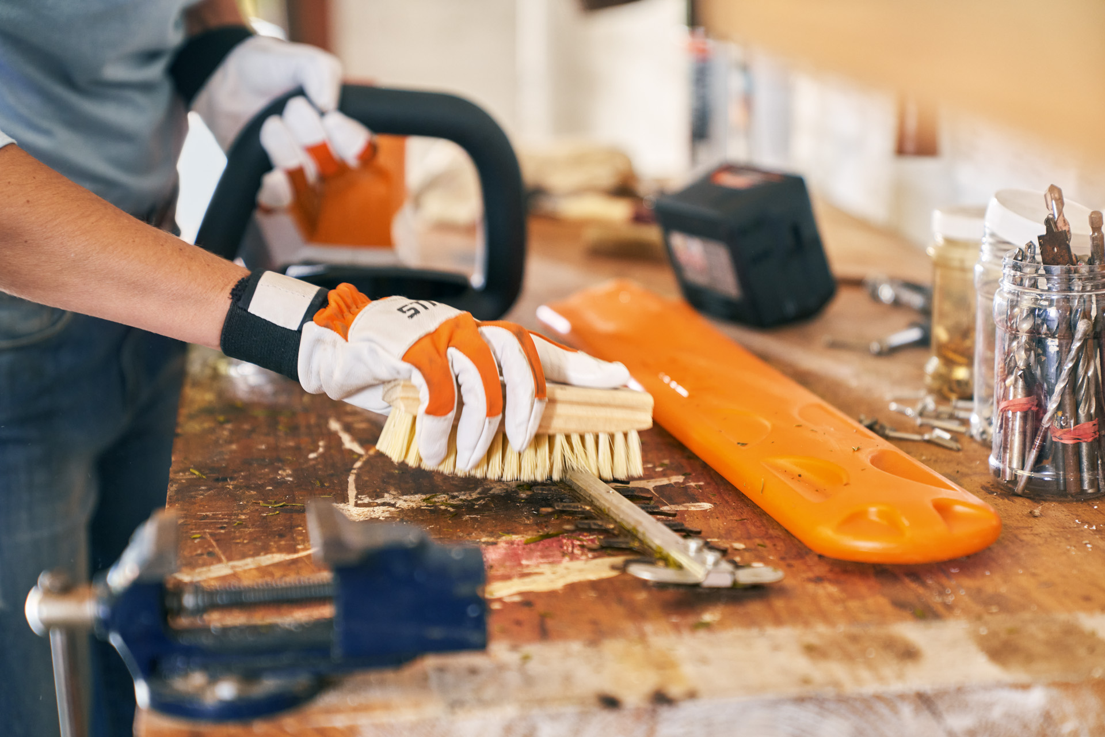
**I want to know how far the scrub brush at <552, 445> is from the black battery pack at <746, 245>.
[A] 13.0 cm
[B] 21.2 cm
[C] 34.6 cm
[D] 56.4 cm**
C

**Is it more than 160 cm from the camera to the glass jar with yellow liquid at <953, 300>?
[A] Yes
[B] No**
B

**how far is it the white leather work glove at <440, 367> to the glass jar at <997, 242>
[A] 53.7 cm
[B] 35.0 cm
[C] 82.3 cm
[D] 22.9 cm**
B

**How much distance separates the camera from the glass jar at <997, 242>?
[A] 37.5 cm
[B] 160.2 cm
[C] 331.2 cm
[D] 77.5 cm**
D

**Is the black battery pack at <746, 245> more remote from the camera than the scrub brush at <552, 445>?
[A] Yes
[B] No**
A

